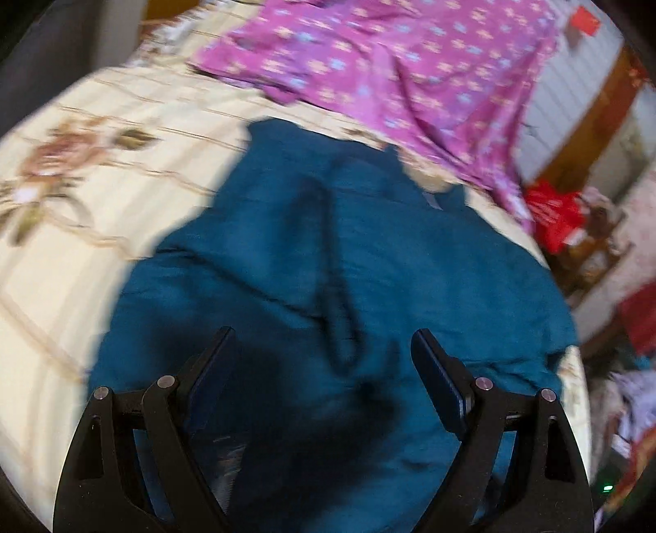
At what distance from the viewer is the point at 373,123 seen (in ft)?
2.108

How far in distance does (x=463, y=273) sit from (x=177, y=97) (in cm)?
49.9

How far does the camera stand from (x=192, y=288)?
13.9cm

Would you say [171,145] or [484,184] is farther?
[484,184]

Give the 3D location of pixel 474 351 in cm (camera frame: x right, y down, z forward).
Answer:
(12.7, 7.1, 17.9)

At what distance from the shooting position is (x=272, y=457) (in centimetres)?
10.3

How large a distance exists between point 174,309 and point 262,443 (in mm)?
89

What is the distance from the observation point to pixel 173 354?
0.366 feet

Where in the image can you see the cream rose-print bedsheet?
[74, 230]

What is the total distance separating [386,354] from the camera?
16.3cm

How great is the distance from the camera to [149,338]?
10.9 centimetres

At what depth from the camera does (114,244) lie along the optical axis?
5.88 inches

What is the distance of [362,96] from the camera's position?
579 millimetres

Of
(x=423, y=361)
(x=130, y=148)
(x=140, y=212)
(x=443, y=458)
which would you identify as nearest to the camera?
(x=423, y=361)

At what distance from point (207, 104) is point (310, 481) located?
0.492 meters

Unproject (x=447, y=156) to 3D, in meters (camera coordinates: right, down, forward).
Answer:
(0.438, -0.397, 0.763)

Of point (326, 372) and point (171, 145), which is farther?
point (171, 145)

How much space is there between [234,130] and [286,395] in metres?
0.343
